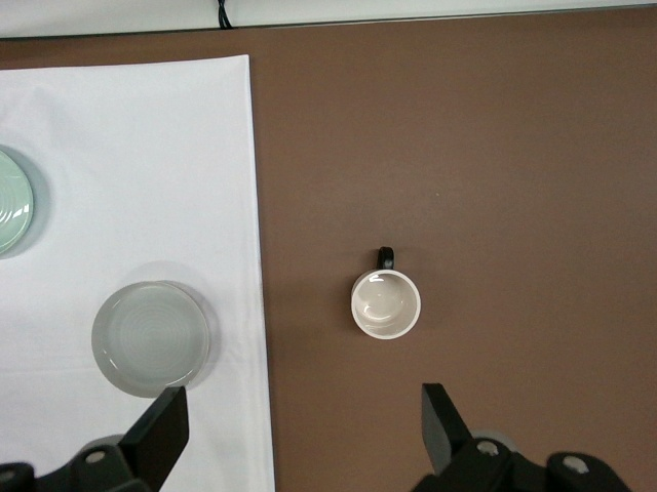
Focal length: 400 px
Prompt: Before grasping the dark handle, does the gripper need to go left? (Y/N)
Response: N

Prompt: Give the along-axis distance from the fingertip plane to the dark handle. Use centimeters. Just the number.
Response: 43.1

